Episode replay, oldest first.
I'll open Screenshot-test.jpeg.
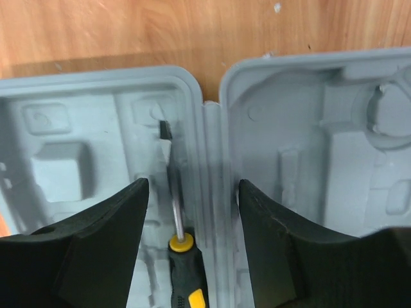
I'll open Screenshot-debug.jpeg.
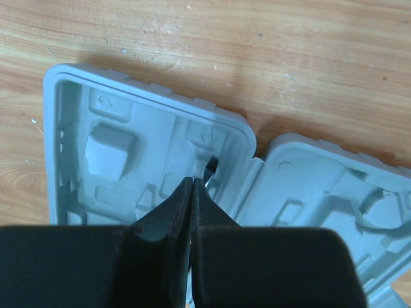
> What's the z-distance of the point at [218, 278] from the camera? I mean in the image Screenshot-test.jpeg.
15.4 cm
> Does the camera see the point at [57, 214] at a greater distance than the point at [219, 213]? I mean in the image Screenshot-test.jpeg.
Yep
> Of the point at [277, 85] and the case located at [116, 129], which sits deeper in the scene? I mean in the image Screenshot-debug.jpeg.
The case located at [116, 129]
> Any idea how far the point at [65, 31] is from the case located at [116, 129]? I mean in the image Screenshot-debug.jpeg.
6.2 cm
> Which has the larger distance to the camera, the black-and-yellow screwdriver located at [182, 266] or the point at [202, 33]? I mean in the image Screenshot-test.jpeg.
The black-and-yellow screwdriver located at [182, 266]
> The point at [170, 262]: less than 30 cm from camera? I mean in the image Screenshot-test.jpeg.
Yep
